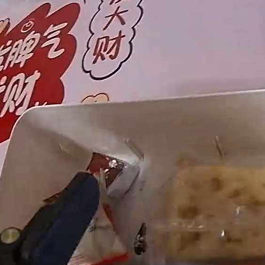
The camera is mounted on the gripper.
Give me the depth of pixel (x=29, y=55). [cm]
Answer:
43.6 centimeters.
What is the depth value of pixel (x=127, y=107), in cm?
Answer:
19.3 centimeters.
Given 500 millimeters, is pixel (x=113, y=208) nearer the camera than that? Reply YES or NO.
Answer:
YES.
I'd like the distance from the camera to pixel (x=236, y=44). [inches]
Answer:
10.8 inches.
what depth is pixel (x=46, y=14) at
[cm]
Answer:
47.8 centimeters.
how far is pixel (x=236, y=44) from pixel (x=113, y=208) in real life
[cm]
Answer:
20.6 centimeters.
